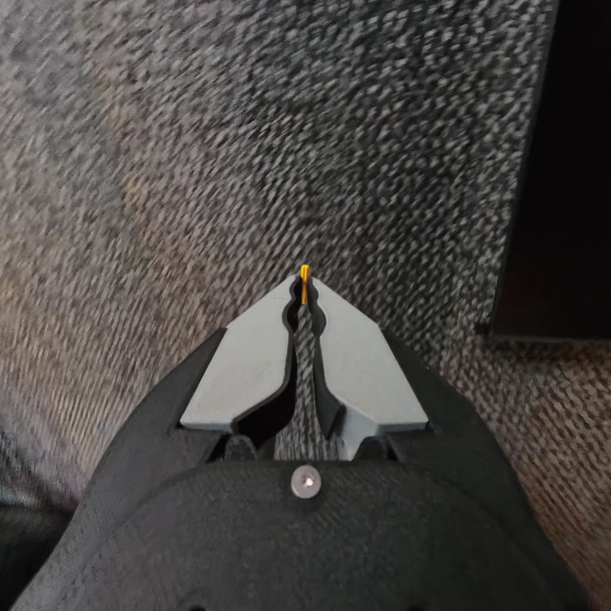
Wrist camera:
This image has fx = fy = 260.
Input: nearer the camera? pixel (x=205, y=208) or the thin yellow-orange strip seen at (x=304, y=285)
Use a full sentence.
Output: Checking pixel (x=205, y=208) against the thin yellow-orange strip seen at (x=304, y=285), the one with less depth is the thin yellow-orange strip seen at (x=304, y=285).
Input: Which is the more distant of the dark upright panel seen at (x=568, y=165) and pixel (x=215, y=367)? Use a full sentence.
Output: In terms of distance to the camera, between the dark upright panel seen at (x=568, y=165) and pixel (x=215, y=367) the larger belongs to the dark upright panel seen at (x=568, y=165).
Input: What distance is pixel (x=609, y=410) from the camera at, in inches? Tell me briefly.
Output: Pixel (x=609, y=410) has a depth from the camera of 7.8in.
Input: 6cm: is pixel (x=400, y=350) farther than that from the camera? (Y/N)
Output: Y
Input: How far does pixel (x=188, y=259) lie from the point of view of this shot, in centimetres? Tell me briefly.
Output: The estimated depth of pixel (x=188, y=259) from the camera is 21.5cm.
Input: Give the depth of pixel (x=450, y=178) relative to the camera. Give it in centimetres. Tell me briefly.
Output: The estimated depth of pixel (x=450, y=178) from the camera is 16.3cm.
